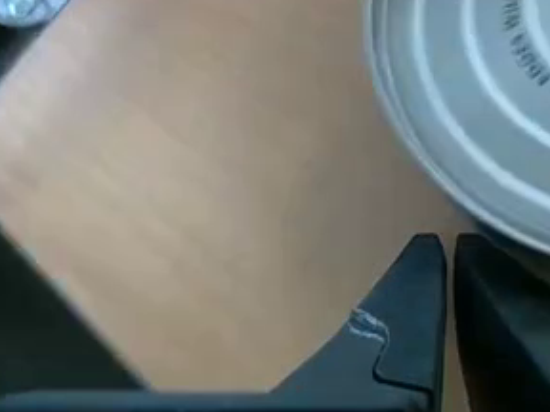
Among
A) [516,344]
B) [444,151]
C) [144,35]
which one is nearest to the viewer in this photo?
[516,344]

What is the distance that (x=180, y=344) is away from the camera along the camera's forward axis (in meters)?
0.132

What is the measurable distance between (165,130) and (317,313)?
0.187 feet

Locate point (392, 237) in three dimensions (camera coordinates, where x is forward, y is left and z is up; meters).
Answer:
(0.118, -0.023, -0.006)

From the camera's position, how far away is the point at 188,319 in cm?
13.2

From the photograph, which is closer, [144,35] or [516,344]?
[516,344]

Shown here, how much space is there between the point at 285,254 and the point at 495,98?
0.053m

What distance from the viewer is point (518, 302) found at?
0.075 meters

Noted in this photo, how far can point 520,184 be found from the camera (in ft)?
0.288

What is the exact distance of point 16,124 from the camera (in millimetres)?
169

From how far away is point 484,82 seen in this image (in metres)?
0.094

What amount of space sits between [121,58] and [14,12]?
24.5cm

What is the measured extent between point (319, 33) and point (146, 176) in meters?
0.050

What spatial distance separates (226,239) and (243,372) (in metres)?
0.027

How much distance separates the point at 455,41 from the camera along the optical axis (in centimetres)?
9.8

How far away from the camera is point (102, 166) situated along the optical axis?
15.3 cm

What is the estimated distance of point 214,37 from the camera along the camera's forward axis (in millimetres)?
149

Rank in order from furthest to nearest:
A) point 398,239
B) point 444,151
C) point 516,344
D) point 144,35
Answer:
1. point 144,35
2. point 398,239
3. point 444,151
4. point 516,344

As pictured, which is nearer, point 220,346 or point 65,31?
point 220,346

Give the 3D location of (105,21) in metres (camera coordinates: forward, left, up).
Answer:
(0.166, 0.042, 0.047)

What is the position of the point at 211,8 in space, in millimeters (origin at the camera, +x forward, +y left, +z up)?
(152, 15, 47)

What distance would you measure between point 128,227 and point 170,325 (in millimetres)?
25

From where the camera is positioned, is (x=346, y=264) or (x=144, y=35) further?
(x=144, y=35)
